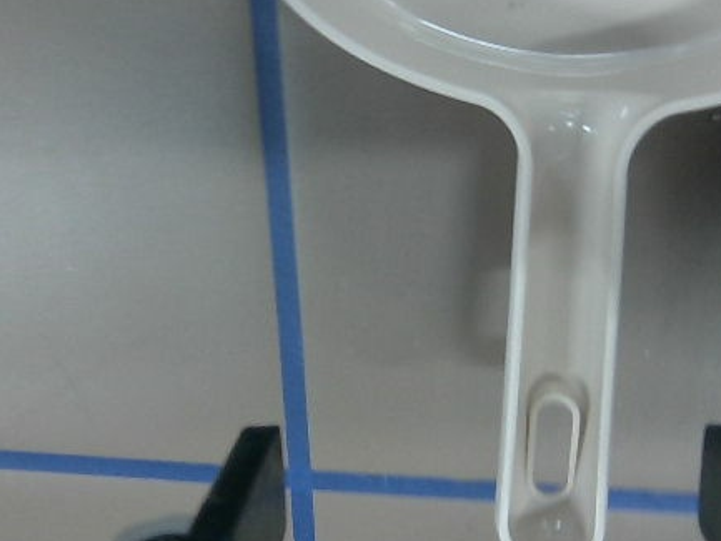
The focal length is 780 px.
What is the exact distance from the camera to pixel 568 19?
0.828 feet

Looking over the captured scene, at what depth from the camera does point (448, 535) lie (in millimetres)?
326

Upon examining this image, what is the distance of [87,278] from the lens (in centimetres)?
32.4

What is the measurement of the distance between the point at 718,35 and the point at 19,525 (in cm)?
35.4

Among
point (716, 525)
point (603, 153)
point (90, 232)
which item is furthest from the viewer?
point (90, 232)

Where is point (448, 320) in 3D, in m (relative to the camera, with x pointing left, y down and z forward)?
(-0.034, 0.019, 0.298)

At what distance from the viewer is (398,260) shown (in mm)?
295

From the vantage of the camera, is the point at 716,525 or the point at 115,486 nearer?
the point at 716,525

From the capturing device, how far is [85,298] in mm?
327

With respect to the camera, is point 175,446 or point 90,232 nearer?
point 90,232

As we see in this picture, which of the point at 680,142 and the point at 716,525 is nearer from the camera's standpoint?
the point at 716,525

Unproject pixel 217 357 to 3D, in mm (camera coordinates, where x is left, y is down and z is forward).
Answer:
(57, 35, 323)

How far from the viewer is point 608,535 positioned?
311 millimetres

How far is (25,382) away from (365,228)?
16.4 cm

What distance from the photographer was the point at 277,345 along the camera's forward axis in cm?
31.6

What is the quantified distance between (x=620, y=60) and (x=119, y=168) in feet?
0.62

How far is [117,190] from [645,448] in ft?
0.75

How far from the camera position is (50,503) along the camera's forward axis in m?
0.36

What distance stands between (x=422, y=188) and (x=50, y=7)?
0.15 m

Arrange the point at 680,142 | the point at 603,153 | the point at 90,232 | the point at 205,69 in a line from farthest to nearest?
the point at 90,232 > the point at 205,69 > the point at 680,142 > the point at 603,153

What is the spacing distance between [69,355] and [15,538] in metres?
0.10

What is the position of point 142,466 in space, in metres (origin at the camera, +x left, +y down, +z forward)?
(0.093, 0.084, 0.347)

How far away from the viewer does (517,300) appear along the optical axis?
223 millimetres
